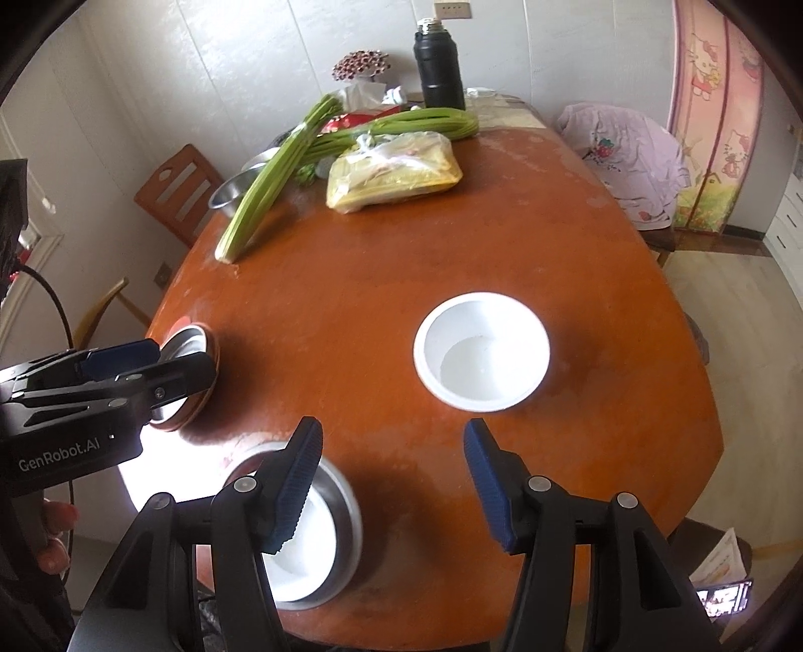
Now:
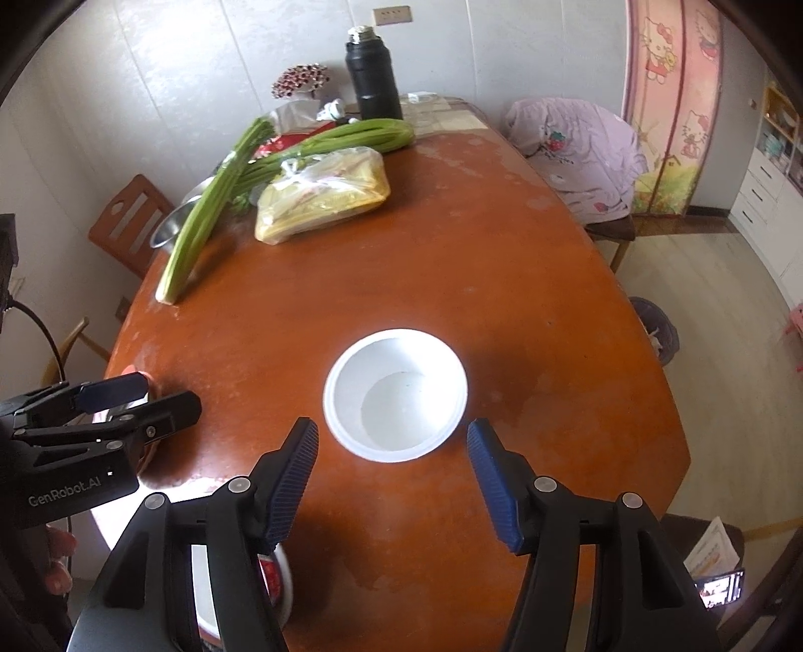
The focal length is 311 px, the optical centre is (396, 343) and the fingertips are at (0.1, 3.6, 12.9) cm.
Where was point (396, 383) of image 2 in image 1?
[474, 346]
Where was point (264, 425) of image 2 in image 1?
[335, 379]
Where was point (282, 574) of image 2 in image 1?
[353, 527]
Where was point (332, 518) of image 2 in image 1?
[403, 474]
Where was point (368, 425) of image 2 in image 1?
[446, 382]
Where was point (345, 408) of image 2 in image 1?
[431, 362]
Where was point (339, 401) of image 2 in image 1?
[427, 354]
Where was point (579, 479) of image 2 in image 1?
[631, 450]
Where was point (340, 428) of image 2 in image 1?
[431, 377]
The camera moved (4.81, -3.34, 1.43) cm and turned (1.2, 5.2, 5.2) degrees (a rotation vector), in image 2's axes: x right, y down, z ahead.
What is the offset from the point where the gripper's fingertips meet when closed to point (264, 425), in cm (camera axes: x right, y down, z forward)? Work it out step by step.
Same point in image 1: (335, 379)
Lens distortion: too large to triangulate
Depth by eye ≈ 29.0 cm
Right of the camera ≈ -13.4 cm
Down from the camera ≈ 8.4 cm
From the fingertips = (right, down, depth) − fingertips = (-13.4, 8.4, 29.0) − (0.1, 3.6, 12.9) = (-13.5, 4.8, 16.1) cm
Would the fingertips close on that exact spot? no
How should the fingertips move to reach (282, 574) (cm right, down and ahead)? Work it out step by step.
Same point in image 1: (353, 527)
Lens distortion: too large to triangulate
Depth by eye ≈ 17.2 cm
Right of the camera ≈ -8.5 cm
Down from the camera ≈ 17.2 cm
From the fingertips = (right, down, depth) − fingertips = (-8.5, 17.2, 17.2) − (0.1, 3.6, 12.9) = (-8.6, 13.6, 4.3) cm
Would the fingertips close on that exact spot? no
